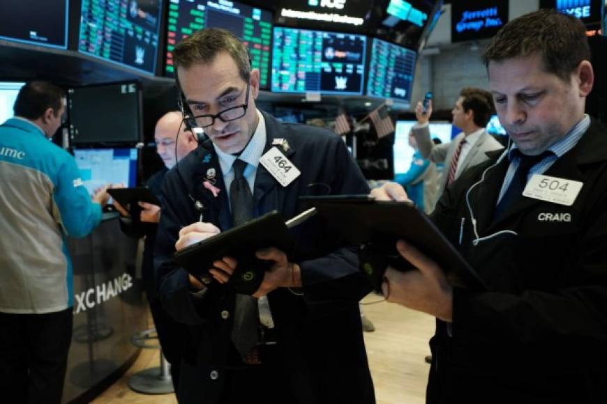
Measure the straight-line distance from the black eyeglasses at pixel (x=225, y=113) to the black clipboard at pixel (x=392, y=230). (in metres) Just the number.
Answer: 0.516
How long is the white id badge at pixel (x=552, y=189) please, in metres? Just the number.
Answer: 0.093
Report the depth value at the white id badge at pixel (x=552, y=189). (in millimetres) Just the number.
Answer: 1433
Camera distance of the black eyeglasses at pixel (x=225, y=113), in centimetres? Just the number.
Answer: 172.0
